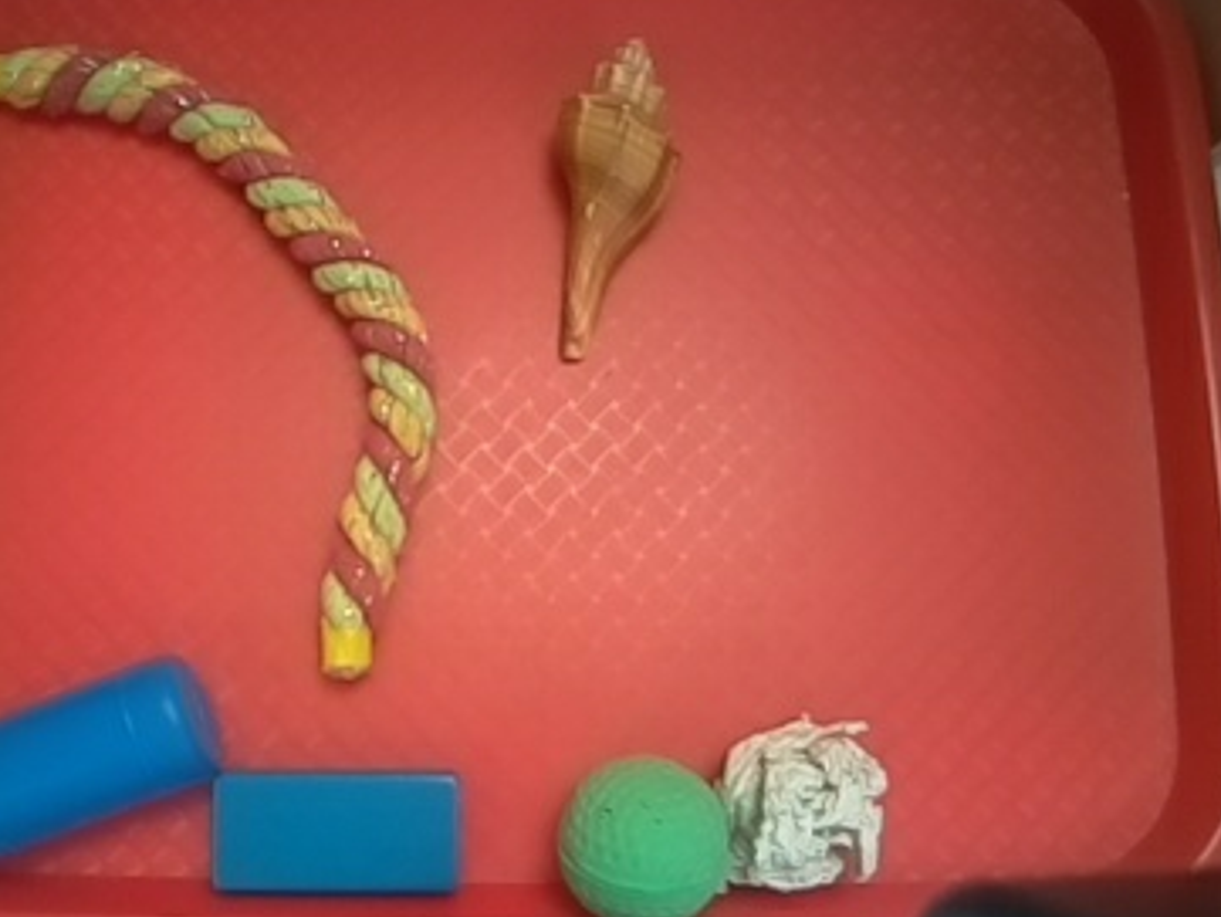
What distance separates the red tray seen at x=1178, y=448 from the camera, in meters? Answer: about 0.305 meters
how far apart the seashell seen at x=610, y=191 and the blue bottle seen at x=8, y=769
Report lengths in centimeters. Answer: about 21.6 centimeters
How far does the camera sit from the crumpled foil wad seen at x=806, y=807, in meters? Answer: about 0.281 meters
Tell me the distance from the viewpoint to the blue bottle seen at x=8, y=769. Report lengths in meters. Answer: about 0.264 meters
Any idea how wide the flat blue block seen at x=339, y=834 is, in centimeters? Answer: about 3.0 centimeters
